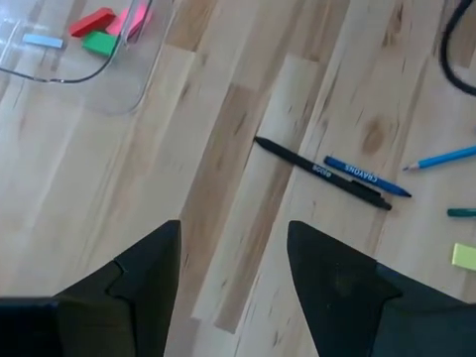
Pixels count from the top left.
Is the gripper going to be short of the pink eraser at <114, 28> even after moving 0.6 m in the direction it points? no
